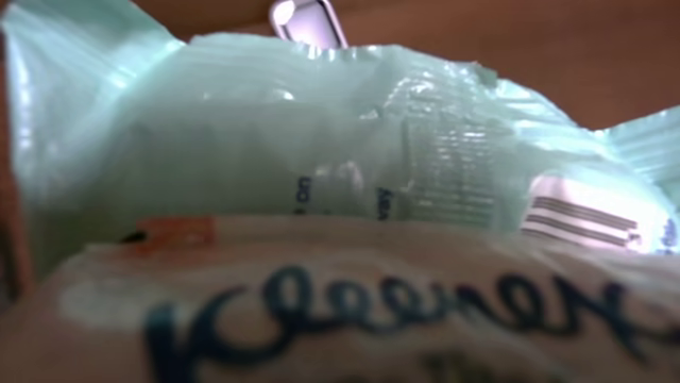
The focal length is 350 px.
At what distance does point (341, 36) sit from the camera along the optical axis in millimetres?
502

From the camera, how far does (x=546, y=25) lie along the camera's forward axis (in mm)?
673

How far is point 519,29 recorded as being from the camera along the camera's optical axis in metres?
0.659

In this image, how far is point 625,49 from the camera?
0.693m

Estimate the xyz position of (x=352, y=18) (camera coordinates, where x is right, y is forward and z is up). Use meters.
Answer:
(0.019, 0.602, 0.304)

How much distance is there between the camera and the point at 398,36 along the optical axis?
1.996 feet

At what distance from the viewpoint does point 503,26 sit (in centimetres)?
65.4

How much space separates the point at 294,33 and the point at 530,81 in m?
0.442

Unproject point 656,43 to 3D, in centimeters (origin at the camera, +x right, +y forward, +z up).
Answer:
(65.3, 71.0, 31.0)

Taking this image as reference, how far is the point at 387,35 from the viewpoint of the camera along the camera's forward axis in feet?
1.986

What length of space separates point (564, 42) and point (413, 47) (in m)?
0.319

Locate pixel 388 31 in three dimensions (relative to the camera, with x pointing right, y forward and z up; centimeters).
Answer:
(8.3, 60.8, 28.5)

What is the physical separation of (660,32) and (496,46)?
0.392 m

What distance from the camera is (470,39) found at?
63.3cm

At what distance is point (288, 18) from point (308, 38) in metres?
0.038

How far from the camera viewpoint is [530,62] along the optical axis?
0.645 m
